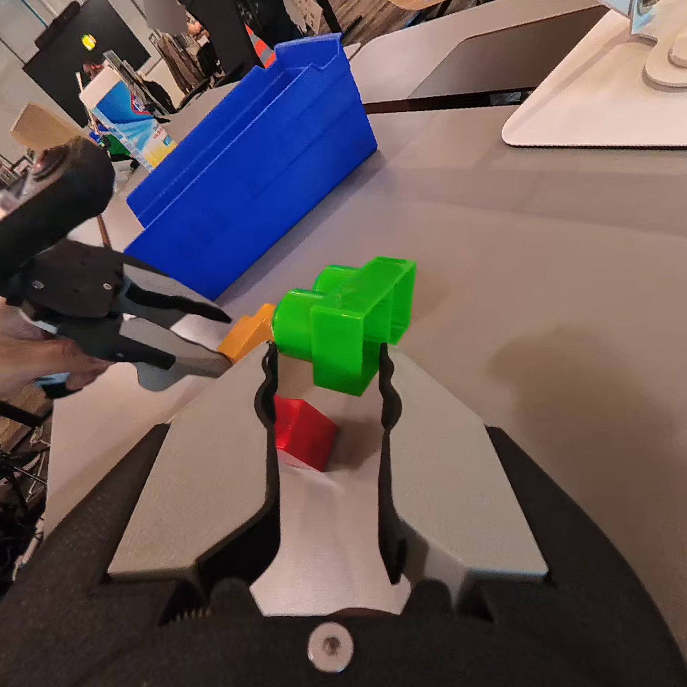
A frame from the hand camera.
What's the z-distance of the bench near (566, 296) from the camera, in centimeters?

21.3 centimeters, roughly.

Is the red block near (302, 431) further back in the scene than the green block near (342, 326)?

Yep.

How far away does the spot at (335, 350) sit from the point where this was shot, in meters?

It's 0.129 meters away.

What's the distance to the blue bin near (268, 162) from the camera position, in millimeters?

About 391 millimeters from the camera.

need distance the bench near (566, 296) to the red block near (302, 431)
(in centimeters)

About 16.0 centimeters apart.

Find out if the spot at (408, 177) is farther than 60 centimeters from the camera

Nope.

